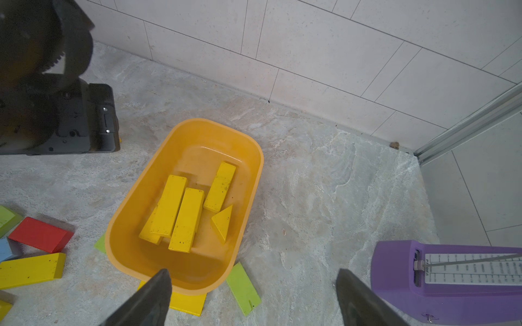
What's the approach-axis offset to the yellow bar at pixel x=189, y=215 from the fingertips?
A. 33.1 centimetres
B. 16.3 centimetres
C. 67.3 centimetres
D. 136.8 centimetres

B

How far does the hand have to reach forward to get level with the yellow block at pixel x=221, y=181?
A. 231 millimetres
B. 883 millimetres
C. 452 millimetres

A

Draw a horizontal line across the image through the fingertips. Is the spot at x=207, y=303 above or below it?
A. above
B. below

B

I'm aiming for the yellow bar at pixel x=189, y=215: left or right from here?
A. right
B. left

B

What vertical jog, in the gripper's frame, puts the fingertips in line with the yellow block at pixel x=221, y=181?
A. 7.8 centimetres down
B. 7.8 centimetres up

A

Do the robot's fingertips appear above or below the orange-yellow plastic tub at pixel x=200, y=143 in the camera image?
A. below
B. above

A

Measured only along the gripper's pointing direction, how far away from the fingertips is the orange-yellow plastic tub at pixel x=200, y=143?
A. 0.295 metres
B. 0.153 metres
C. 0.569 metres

A

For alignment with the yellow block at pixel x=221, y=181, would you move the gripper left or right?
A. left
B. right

A

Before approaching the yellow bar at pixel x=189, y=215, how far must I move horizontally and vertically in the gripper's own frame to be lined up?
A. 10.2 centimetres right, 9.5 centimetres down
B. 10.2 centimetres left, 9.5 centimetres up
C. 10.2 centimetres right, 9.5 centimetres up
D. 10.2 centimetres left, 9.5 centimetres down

D

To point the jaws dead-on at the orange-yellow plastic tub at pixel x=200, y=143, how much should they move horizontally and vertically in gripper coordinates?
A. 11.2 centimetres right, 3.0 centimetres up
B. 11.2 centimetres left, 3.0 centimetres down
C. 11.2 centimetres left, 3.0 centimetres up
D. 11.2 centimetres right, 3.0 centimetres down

B

